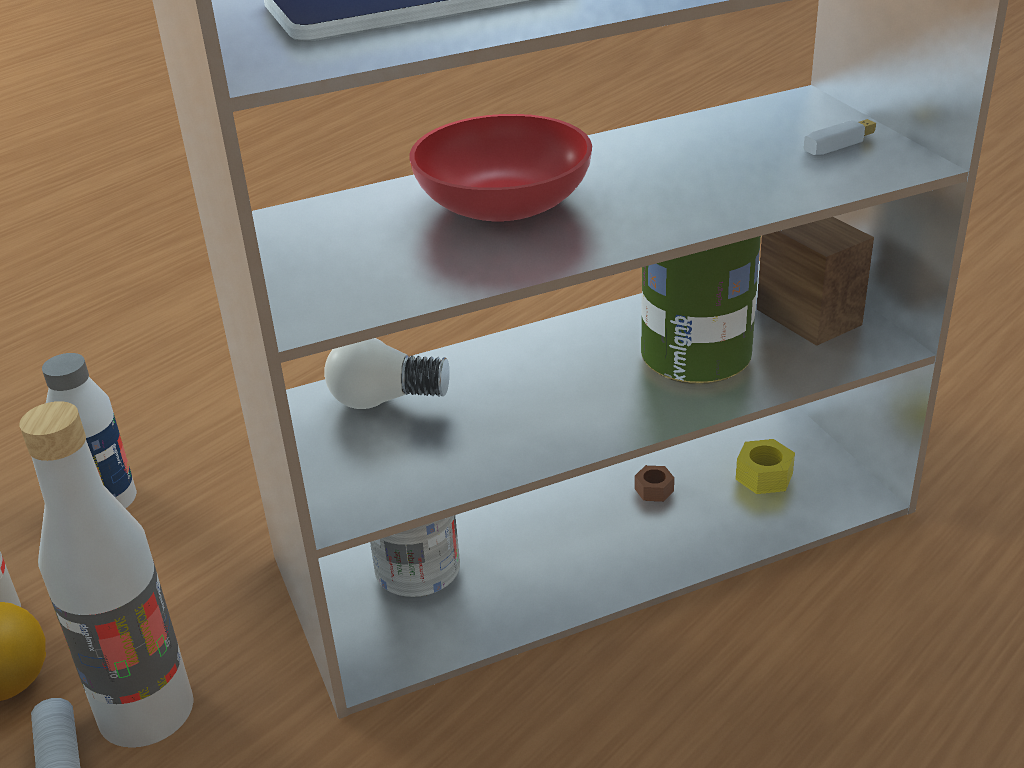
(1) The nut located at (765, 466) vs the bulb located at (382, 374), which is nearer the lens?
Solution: bulb
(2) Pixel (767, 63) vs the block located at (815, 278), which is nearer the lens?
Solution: block located at (815, 278)
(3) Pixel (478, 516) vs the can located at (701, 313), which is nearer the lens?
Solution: can located at (701, 313)
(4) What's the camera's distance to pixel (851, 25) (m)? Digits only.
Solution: 0.802
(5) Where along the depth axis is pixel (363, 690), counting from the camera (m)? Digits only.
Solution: 0.772
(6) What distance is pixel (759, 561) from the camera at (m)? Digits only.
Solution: 0.850
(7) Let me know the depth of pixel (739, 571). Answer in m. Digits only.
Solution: 0.847
